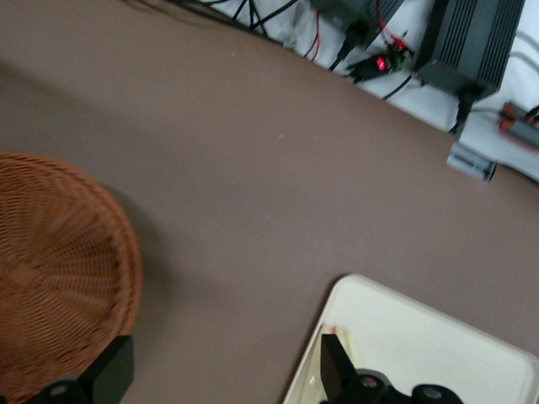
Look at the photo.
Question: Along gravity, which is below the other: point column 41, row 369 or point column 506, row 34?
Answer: Point column 41, row 369.

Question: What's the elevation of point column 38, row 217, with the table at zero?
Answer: 1.6 centimetres.

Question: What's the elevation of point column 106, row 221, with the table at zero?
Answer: 3.3 centimetres.

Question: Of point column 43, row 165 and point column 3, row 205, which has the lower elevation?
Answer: Point column 3, row 205.

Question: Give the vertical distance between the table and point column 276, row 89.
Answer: 0.0 centimetres.

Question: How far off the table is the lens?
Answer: 46.5 centimetres.

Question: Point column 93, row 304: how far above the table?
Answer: 1.5 centimetres.

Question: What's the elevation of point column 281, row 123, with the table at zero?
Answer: 0.0 centimetres.

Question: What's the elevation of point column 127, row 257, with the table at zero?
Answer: 4.3 centimetres.

